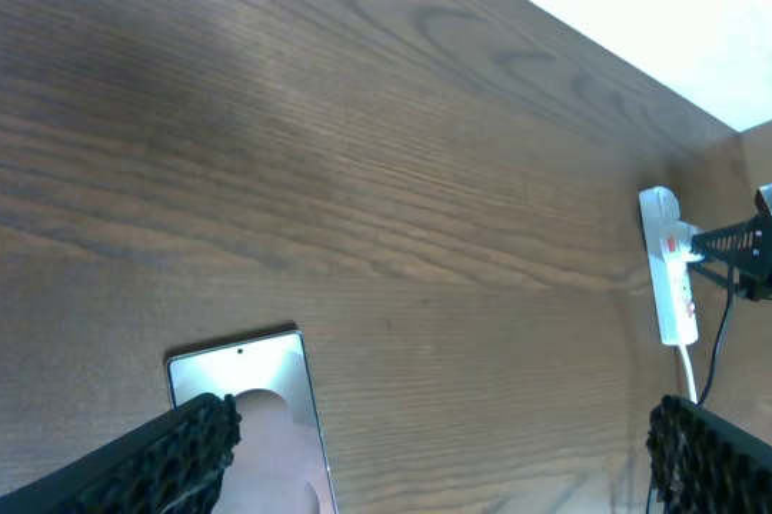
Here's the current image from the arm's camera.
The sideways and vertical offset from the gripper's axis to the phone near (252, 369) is 11.4 centimeters to the left and 10.7 centimeters down.
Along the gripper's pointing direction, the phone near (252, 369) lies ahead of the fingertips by 14.6 centimeters.
